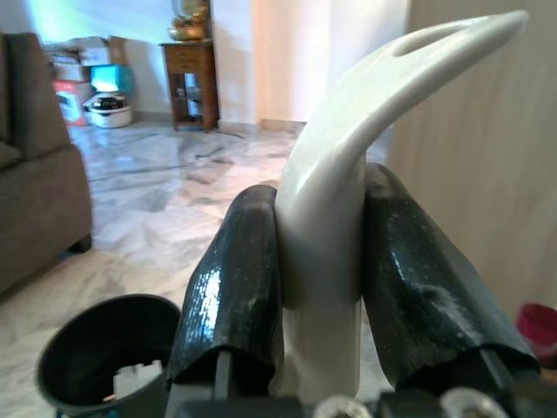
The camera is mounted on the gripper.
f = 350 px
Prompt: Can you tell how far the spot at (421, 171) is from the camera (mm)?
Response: about 819 mm

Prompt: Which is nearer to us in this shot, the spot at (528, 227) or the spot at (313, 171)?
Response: the spot at (313, 171)

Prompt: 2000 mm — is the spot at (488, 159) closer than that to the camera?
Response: yes

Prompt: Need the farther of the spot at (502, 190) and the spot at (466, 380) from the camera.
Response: the spot at (502, 190)

